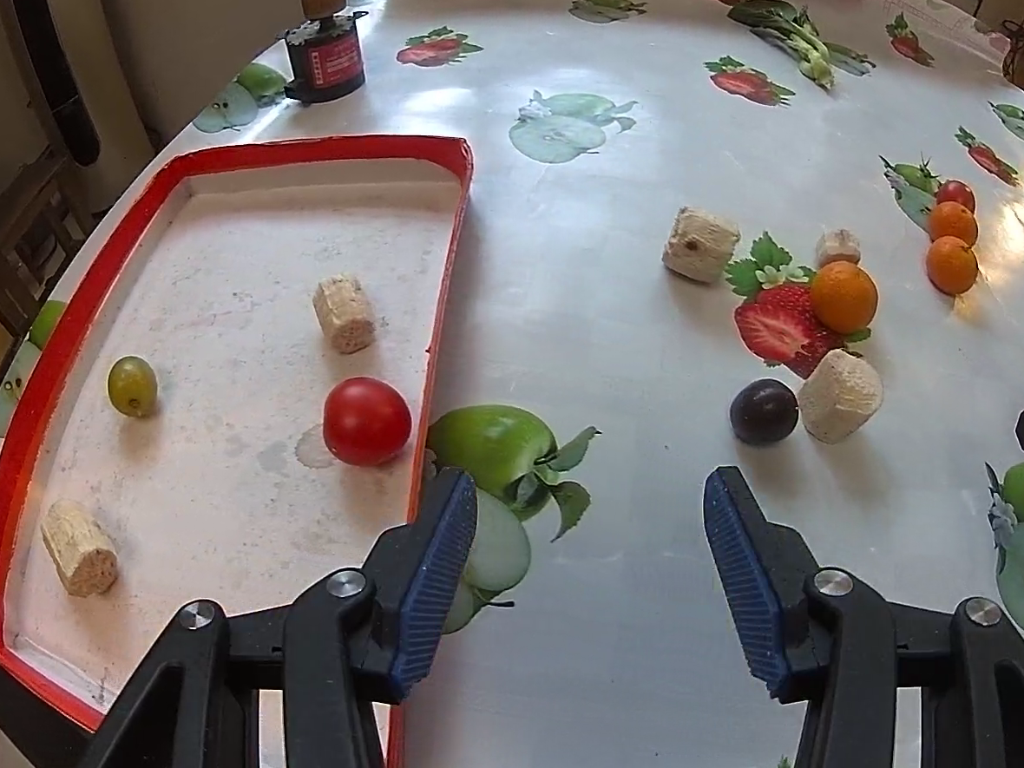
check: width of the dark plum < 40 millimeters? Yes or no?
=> Yes.
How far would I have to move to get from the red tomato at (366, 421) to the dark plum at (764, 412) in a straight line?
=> They're about 144 millimeters apart.
